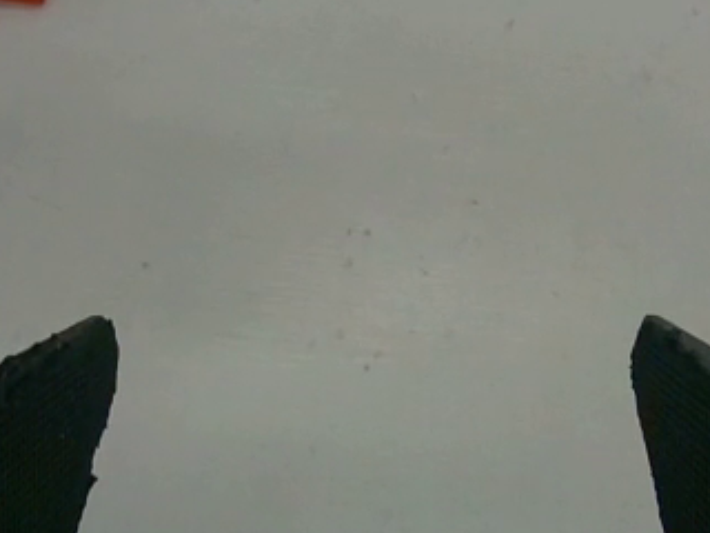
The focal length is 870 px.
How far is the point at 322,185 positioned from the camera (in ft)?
1.26

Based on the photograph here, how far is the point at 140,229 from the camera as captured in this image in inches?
14.37

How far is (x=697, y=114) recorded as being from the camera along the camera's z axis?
1.394 ft

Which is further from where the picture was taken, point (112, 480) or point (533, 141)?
point (533, 141)

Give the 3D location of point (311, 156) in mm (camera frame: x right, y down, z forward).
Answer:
(-19, -49, 383)

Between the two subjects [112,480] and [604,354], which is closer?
[112,480]

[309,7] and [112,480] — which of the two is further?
[309,7]

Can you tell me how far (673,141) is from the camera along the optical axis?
0.42 m

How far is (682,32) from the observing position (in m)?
0.43

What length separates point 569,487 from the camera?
0.39 metres

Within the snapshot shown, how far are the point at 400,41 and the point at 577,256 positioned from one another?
5.14 inches

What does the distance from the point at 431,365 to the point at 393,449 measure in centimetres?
4.0

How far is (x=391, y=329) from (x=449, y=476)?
2.67 inches

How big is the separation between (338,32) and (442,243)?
0.11 metres

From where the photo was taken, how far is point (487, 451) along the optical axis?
380mm

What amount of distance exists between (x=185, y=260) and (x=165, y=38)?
0.321 feet

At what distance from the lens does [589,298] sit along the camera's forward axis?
0.40 metres

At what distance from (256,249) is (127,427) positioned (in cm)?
8.8

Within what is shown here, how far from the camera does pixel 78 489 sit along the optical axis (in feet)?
0.46

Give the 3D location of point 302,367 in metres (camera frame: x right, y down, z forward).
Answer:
(-0.022, 0.042, 0.370)

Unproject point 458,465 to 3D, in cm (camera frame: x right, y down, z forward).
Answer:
(4.5, 8.6, 37.7)
